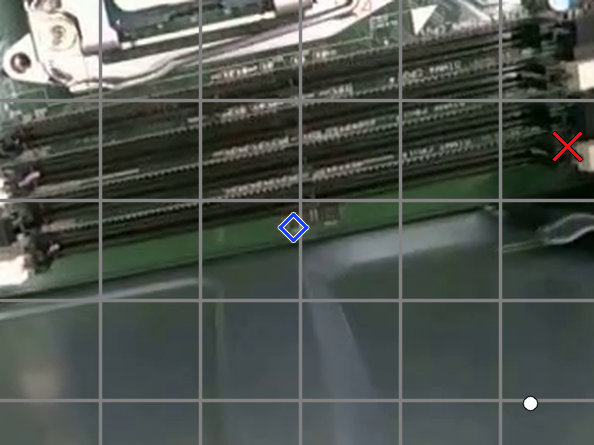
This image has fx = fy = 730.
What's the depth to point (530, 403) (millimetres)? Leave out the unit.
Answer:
127
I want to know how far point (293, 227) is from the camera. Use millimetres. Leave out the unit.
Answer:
199
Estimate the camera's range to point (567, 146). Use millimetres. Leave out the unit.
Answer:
187
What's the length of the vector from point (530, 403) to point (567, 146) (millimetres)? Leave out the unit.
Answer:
82
